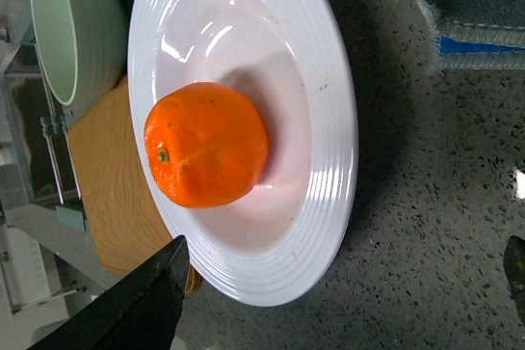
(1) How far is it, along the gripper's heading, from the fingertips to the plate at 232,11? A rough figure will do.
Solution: Around 16 cm.
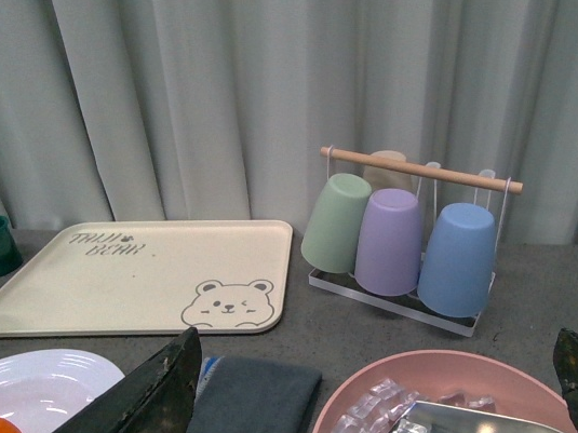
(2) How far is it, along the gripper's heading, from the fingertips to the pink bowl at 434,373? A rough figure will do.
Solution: Around 18 cm.
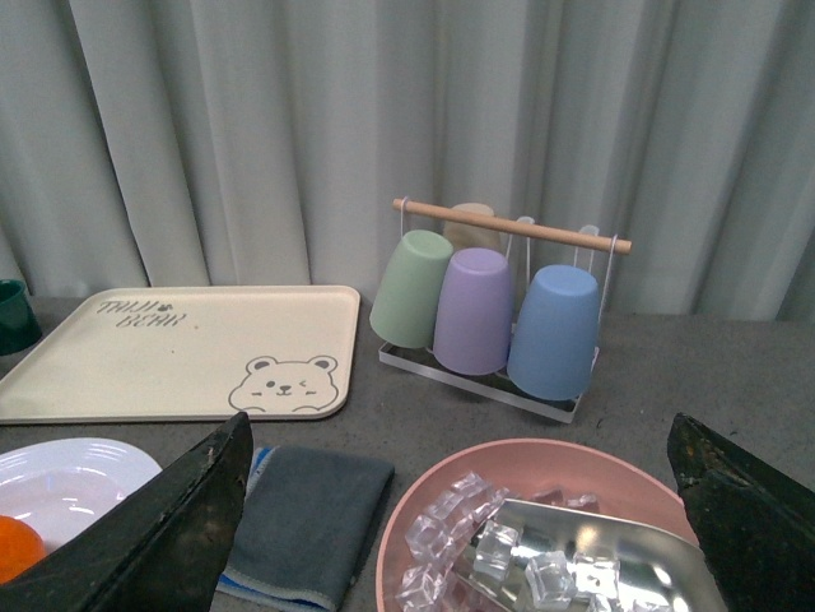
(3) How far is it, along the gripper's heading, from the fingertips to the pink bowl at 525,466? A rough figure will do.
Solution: Around 18 cm.
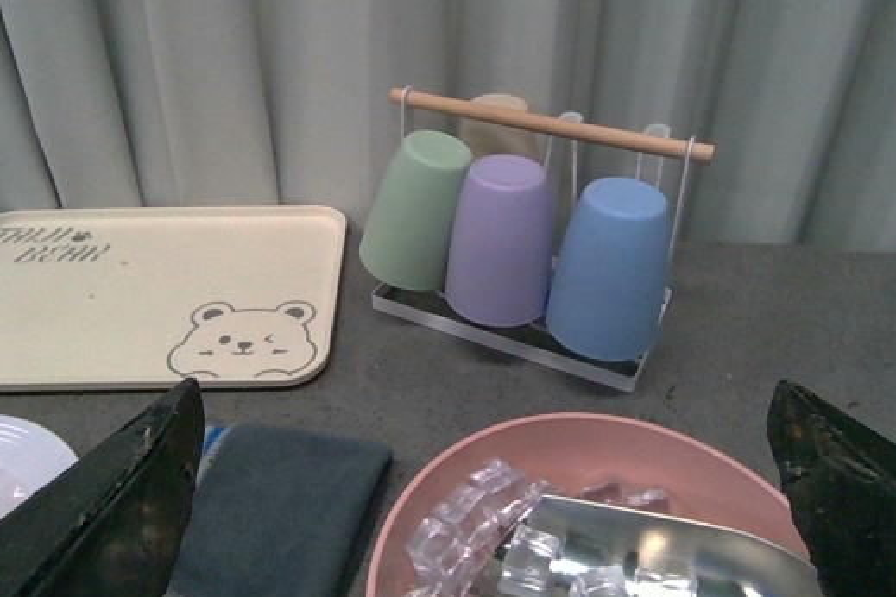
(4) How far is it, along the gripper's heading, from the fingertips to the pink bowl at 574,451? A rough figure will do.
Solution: Around 18 cm.
